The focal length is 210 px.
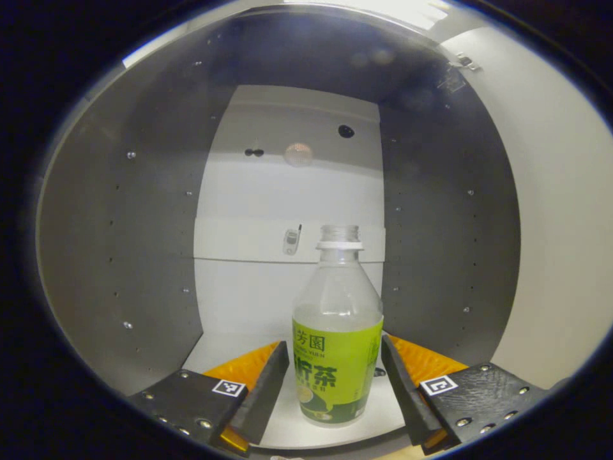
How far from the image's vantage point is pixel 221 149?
13.73 inches

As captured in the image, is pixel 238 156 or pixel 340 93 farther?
pixel 340 93

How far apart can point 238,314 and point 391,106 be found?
1.998 ft

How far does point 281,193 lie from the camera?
14.74 inches

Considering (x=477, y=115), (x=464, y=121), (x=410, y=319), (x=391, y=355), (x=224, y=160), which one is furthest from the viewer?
(x=224, y=160)

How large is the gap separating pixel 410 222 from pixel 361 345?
27.8 cm

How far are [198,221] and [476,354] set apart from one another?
483 millimetres

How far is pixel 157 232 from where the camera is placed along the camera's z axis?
0.190 metres

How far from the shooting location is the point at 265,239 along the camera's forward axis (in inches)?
14.24

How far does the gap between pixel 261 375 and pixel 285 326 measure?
0.286 m

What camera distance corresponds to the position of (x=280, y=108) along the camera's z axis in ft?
1.268

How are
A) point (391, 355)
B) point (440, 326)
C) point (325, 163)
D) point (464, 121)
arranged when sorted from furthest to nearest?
point (325, 163) → point (440, 326) → point (464, 121) → point (391, 355)

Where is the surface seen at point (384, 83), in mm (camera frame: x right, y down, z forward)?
(167, -390, 330)

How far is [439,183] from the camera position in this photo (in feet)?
0.823

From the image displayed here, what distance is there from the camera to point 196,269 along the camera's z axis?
0.324m

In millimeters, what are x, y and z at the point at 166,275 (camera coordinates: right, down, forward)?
(-180, 63, 209)

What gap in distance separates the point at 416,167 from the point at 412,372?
0.344 meters

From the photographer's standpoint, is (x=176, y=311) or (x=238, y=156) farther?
(x=238, y=156)

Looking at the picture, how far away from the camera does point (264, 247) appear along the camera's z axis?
1.180 ft

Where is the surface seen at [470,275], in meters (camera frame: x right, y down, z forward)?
(0.200, 0.064, 0.186)

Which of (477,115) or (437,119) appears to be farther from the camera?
(437,119)

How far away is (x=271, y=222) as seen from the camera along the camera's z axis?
36.6cm

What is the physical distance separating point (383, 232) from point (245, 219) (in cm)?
27.7
